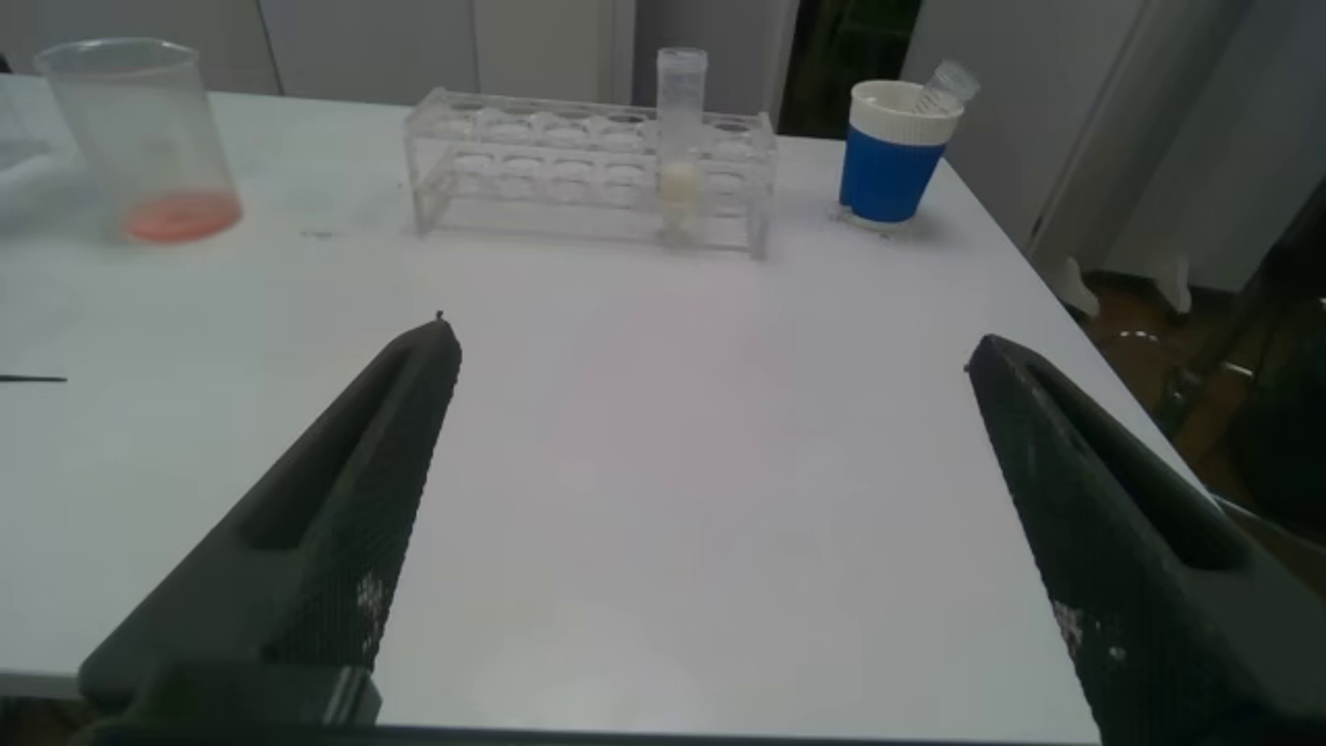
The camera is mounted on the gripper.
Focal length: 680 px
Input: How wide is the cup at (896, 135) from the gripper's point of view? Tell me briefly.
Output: roughly 6.3 centimetres
